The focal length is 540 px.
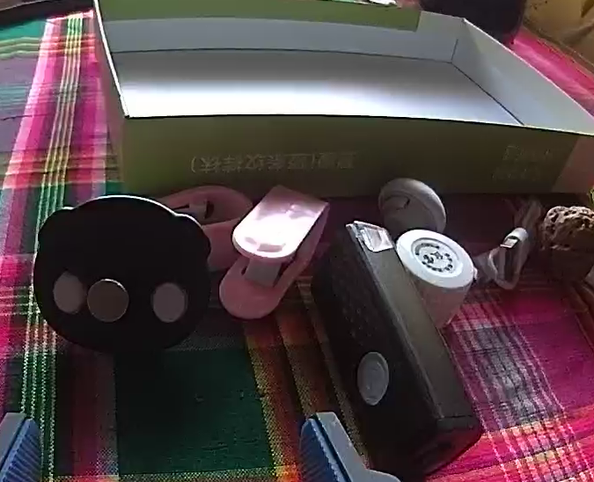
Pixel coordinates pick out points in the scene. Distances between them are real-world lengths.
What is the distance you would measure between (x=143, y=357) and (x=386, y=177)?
116 mm

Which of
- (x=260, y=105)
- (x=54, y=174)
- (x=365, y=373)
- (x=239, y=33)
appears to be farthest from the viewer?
(x=239, y=33)

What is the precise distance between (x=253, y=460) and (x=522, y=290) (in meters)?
0.123

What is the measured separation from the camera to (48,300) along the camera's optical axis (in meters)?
0.129

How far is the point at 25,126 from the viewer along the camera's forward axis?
213 mm

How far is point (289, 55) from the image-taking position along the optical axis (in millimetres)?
308

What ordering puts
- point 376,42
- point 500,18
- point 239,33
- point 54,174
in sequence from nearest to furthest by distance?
point 54,174
point 239,33
point 376,42
point 500,18

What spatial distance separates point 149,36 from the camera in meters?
0.277

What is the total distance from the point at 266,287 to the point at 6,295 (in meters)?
0.077

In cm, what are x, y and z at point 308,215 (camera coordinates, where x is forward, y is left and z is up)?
(16.1, -0.3, 0.7)

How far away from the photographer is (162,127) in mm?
160

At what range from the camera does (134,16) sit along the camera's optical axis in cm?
26.7

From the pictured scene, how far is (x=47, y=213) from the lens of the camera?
17.2 cm

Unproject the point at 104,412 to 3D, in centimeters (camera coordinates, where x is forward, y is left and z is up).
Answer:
(12.2, 4.6, -4.2)

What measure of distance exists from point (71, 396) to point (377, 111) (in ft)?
0.688

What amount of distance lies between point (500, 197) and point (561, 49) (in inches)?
16.57

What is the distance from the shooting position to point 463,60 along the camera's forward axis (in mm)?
350

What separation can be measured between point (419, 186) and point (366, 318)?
65 mm

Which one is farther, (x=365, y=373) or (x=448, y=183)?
(x=448, y=183)

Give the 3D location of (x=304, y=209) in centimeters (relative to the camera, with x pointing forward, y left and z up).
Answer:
(16.4, -0.2, 0.9)

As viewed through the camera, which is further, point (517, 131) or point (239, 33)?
point (239, 33)

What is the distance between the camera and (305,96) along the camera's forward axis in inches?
10.59

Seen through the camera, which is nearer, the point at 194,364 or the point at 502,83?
the point at 194,364
